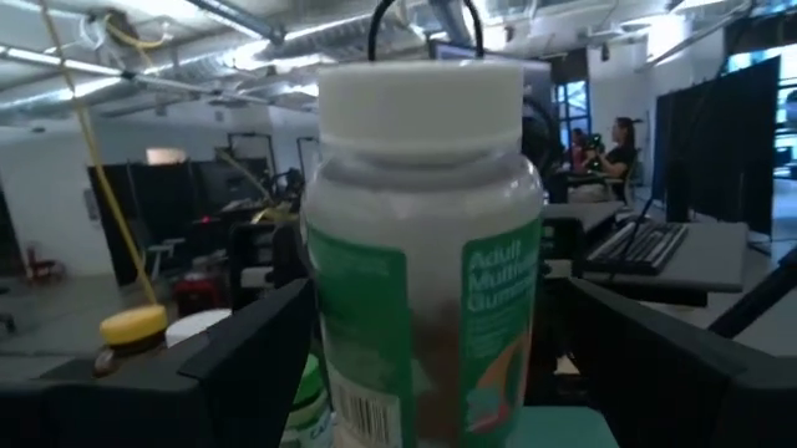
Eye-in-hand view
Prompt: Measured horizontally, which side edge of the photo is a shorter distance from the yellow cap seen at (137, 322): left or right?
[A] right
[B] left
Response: [B]

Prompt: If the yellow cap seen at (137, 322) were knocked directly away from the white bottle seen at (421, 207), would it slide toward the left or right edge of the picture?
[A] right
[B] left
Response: [B]

